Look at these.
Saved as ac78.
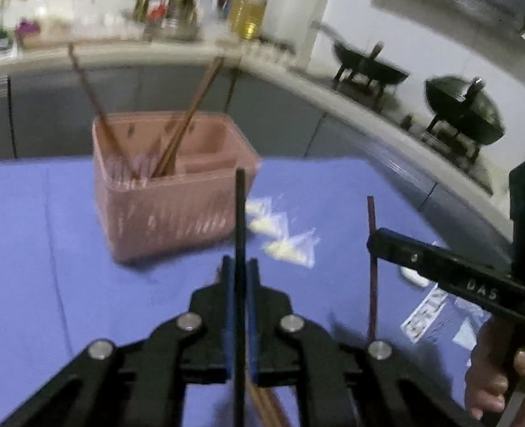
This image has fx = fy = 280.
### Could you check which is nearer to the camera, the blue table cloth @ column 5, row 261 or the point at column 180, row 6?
The blue table cloth @ column 5, row 261.

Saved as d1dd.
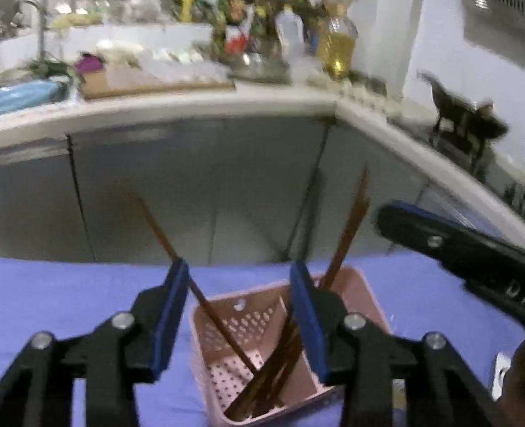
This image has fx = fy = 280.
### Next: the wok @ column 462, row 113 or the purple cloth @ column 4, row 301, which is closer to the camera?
The purple cloth.

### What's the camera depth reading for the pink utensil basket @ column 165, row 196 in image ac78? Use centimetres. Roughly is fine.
About 24 centimetres.

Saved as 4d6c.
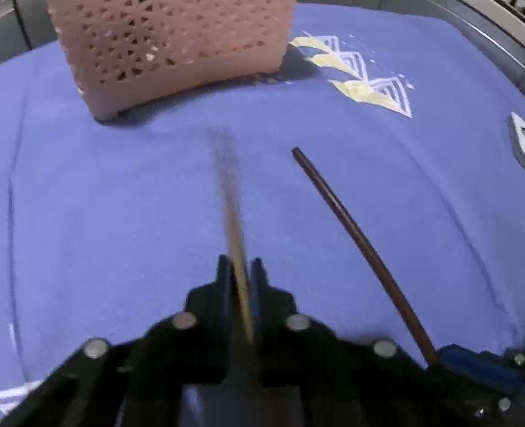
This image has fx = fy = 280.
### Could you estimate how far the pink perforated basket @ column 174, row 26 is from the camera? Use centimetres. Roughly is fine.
About 13 centimetres.

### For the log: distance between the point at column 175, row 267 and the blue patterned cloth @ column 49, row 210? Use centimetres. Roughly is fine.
About 8 centimetres.

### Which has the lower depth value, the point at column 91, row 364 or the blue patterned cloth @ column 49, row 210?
The point at column 91, row 364.

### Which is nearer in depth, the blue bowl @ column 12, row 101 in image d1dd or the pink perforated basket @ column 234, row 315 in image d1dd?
The pink perforated basket.

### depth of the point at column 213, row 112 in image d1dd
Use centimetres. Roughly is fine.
About 62 centimetres.

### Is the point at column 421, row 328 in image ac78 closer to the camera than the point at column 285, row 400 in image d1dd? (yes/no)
No.

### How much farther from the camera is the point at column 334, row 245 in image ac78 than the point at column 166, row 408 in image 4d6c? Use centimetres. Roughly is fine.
36 centimetres.

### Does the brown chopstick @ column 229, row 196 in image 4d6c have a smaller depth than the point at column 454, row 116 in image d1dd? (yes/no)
Yes.

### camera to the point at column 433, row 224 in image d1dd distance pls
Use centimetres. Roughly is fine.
About 11 centimetres.

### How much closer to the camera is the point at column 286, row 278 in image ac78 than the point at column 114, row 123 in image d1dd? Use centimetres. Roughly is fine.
17 centimetres.

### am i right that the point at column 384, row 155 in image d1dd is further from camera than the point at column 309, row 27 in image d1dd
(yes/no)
No.

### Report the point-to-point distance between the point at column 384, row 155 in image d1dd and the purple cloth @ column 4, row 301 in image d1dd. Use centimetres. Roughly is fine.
About 86 centimetres.

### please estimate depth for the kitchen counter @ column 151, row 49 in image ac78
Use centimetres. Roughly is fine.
About 65 centimetres.

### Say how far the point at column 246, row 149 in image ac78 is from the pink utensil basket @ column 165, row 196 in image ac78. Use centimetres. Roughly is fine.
About 12 centimetres.

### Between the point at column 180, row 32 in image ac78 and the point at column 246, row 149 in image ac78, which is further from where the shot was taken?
The point at column 180, row 32 in image ac78.

